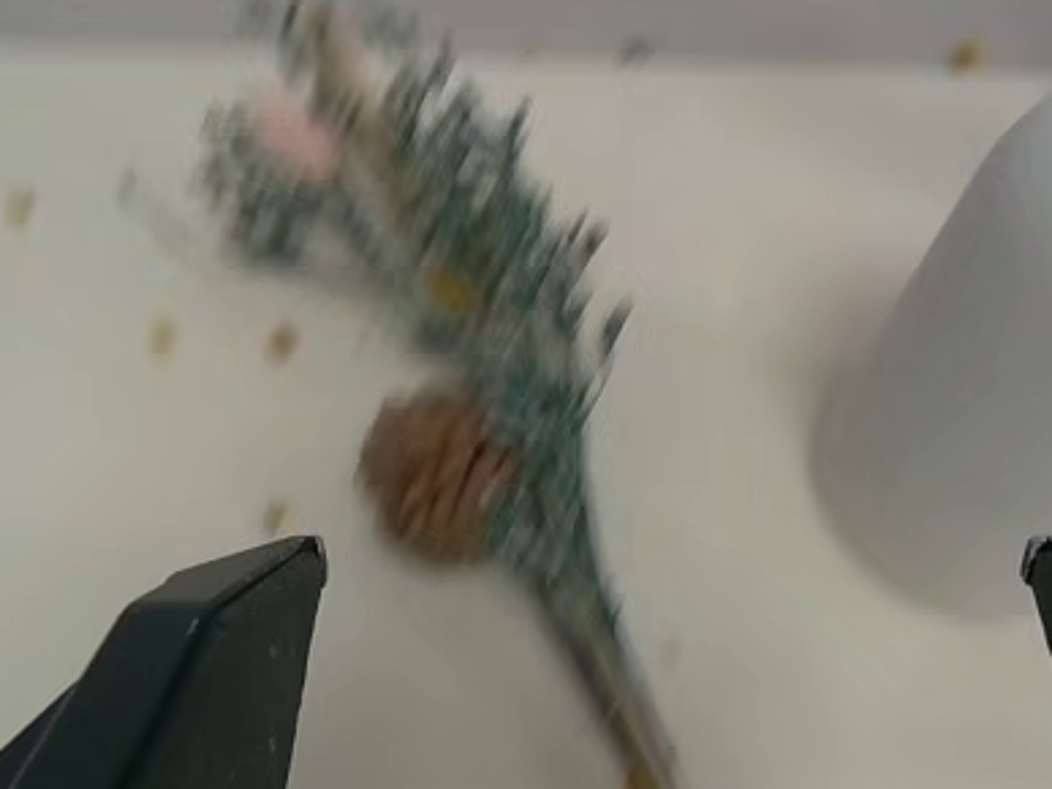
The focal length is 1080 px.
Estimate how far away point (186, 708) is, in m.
0.070
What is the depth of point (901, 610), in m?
0.268
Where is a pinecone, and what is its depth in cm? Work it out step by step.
Pixel: (433, 469)
Edge pixels: (407, 545), (463, 392)
Size in pixels = √((463 - 407)² + (545 - 392)²) = 163 px
True size ≈ 3.5 cm
Distance = focal length · true size / size in pixels = 1080 · 3.5 / 163 = 23.2 cm
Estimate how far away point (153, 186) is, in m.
0.303
